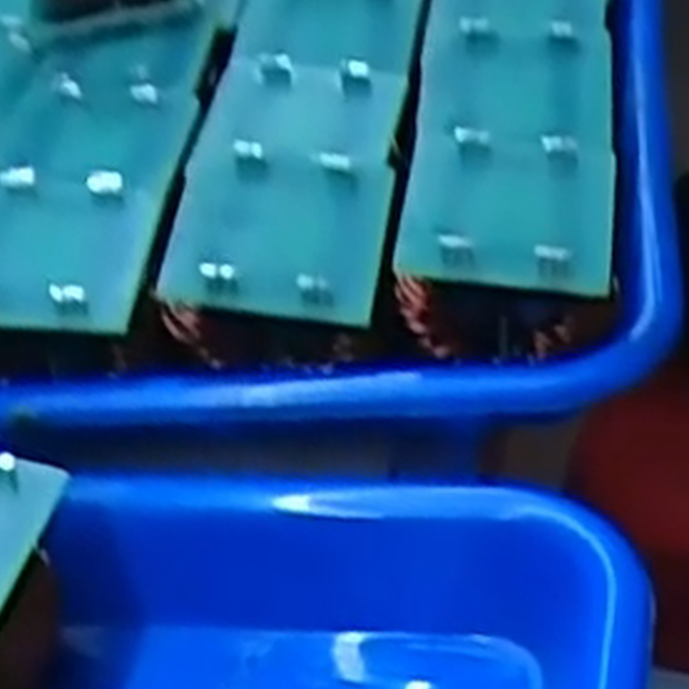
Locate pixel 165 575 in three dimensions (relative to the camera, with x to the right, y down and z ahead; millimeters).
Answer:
(-36, 47, 307)

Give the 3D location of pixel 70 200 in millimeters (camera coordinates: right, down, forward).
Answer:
(-62, -33, 362)

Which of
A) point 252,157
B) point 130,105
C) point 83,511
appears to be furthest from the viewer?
point 130,105

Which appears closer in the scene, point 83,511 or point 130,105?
point 83,511

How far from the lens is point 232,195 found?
0.349 m

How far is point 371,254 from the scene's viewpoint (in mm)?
338

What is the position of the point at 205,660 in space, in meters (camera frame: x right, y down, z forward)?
(-0.028, 0.063, 0.303)

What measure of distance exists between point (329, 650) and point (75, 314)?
0.093 meters

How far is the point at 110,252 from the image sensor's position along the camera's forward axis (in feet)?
1.137

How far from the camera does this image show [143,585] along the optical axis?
309mm

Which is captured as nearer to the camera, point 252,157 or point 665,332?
point 665,332

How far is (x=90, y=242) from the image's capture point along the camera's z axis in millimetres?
350

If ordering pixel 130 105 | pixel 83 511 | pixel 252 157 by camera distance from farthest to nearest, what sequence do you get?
pixel 130 105 > pixel 252 157 > pixel 83 511

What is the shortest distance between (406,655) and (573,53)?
0.538ft

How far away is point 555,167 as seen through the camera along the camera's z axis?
341mm

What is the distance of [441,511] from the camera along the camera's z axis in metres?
0.288

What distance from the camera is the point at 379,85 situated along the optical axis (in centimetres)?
38.7

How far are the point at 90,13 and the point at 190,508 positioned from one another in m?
0.183

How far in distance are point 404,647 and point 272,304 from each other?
0.080 meters

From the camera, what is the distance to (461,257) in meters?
0.315

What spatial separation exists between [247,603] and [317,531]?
0.023m

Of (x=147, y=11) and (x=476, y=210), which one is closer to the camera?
(x=476, y=210)
